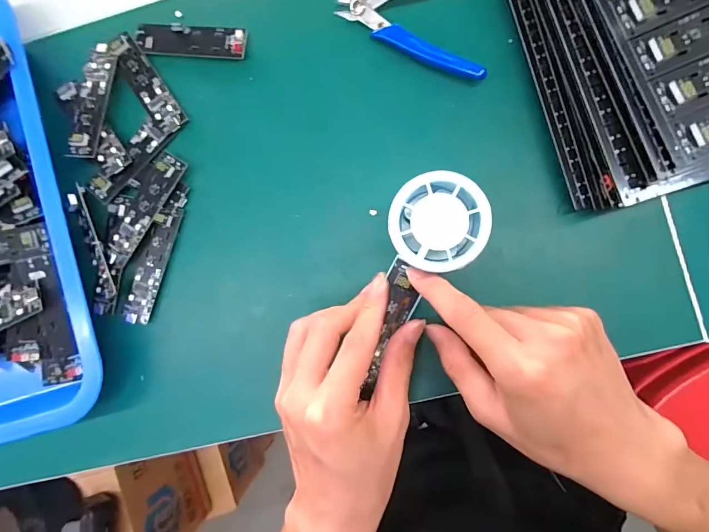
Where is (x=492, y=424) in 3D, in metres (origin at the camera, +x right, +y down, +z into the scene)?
(0.078, 0.089, 0.214)

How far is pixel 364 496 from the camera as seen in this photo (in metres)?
0.205

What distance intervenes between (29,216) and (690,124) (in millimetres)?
432

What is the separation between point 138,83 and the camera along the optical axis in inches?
11.73

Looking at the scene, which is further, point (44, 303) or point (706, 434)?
point (706, 434)

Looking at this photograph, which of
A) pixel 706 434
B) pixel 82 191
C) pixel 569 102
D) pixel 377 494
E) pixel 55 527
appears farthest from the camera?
pixel 706 434

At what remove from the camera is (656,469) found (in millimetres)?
196

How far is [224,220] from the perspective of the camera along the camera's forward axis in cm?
29.5

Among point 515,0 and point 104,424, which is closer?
point 515,0

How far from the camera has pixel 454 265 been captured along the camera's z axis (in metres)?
0.220

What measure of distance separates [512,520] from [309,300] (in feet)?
0.874

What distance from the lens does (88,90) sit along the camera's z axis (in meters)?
0.295

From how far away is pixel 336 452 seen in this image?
0.193m

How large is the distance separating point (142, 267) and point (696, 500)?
1.229 ft

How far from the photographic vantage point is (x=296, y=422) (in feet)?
0.668

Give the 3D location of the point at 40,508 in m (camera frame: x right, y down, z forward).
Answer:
(-0.405, 0.313, 0.494)

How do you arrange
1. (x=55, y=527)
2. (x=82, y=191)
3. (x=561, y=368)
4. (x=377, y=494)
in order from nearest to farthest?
(x=561, y=368) < (x=377, y=494) < (x=82, y=191) < (x=55, y=527)

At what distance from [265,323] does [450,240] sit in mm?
154

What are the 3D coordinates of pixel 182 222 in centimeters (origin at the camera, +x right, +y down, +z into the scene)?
(-13.2, -3.3, 29.4)

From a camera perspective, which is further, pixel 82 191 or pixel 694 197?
pixel 82 191

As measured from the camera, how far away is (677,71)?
205 millimetres

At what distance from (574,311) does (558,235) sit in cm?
7.5

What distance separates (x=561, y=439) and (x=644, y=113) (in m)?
0.180
